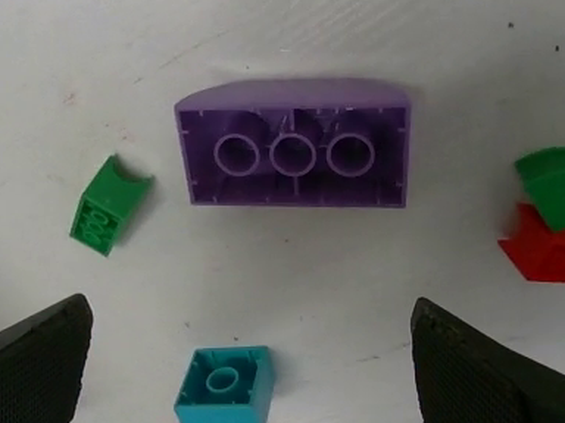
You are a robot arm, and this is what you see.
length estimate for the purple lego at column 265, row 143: 6.3 centimeters.
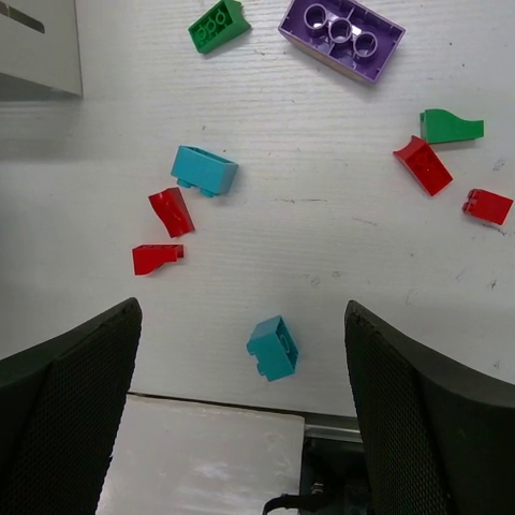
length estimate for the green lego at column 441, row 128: 3.4 centimeters.
